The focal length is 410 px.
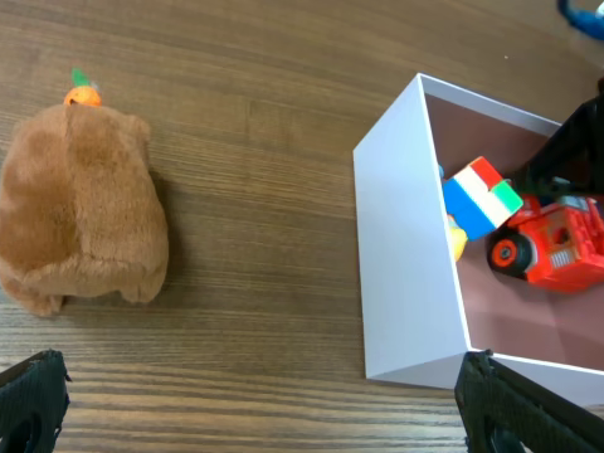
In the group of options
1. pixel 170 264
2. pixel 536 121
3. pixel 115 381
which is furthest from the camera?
pixel 536 121

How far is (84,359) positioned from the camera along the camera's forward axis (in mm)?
206

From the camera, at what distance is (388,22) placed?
0.481 metres

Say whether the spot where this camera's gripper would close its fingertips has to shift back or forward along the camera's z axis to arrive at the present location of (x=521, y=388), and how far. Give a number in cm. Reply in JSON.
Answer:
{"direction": "back", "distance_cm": 1.7}

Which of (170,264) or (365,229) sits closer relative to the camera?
(170,264)

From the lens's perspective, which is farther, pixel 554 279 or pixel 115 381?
pixel 554 279

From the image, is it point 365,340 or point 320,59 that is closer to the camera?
point 365,340

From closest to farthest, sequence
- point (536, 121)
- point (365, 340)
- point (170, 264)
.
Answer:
1. point (170, 264)
2. point (365, 340)
3. point (536, 121)

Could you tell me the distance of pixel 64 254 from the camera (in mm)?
165

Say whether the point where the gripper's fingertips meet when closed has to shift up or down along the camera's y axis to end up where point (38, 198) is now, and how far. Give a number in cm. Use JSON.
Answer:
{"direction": "up", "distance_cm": 4.6}

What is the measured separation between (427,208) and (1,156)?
0.851ft

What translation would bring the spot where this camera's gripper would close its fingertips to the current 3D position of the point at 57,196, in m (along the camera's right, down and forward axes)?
(-0.091, -0.046, 0.065)

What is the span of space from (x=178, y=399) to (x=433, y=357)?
0.447ft

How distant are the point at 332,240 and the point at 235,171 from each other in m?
0.088

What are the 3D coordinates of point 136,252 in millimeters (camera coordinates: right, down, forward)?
(-74, 12, 177)

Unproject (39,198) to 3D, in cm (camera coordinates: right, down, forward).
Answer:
(-10.8, -1.2, 15.8)

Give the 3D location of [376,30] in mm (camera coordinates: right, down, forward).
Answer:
(82, -219, 464)

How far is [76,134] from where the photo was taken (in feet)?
0.551

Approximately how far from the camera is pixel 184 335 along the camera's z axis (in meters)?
0.233

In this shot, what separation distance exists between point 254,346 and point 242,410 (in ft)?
0.121

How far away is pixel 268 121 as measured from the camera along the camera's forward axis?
0.337 meters

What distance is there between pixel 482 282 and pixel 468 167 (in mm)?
96

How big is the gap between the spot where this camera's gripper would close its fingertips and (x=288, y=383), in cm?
16.3

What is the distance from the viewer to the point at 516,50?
573 millimetres

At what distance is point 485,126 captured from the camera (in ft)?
1.064

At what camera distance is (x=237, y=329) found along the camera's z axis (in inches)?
9.76

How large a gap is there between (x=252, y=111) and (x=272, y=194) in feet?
0.261
